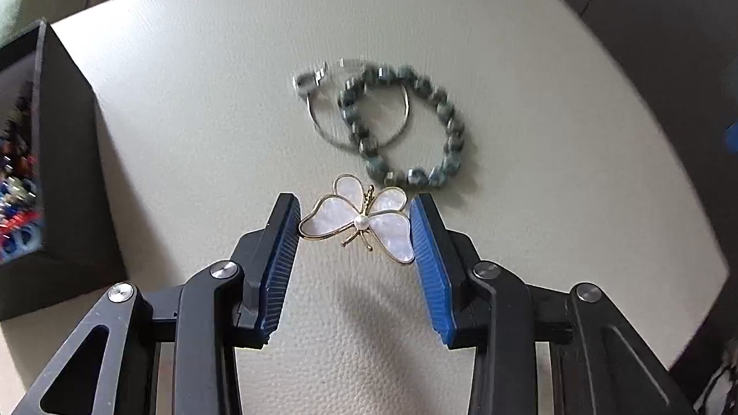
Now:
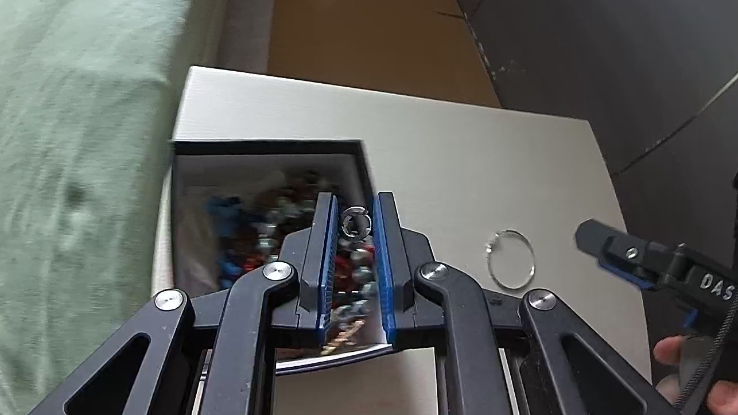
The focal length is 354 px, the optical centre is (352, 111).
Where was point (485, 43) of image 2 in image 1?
out of view
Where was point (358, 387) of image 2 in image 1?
hidden
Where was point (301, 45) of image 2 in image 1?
hidden
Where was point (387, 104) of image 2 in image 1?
out of view
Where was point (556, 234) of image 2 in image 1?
[448, 54]
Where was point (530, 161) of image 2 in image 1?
out of view
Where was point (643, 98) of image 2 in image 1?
out of view
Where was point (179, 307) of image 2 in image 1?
on the gripper
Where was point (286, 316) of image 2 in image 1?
on the gripper
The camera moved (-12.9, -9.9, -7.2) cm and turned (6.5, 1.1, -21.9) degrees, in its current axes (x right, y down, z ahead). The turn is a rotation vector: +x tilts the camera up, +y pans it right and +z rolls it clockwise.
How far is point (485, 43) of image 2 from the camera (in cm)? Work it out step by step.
In image 1: out of view, so can't triangulate
Depth by eye ≈ 110.3 cm
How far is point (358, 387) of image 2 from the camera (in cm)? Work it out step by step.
In image 1: hidden, so can't triangulate
Depth by eye ≈ 16.2 cm
